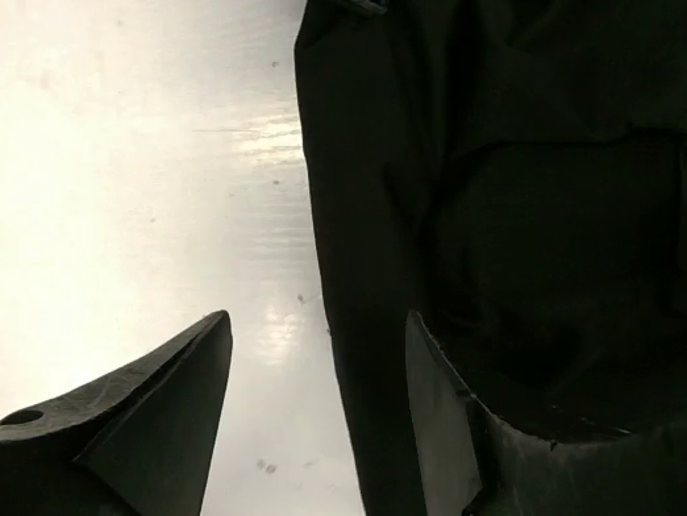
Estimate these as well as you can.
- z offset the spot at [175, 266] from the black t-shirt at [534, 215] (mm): 46
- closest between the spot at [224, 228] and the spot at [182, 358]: spot at [182, 358]
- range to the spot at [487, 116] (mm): 187
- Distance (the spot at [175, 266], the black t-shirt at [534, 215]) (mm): 156
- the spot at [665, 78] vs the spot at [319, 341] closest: spot at [665, 78]
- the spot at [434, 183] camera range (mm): 195
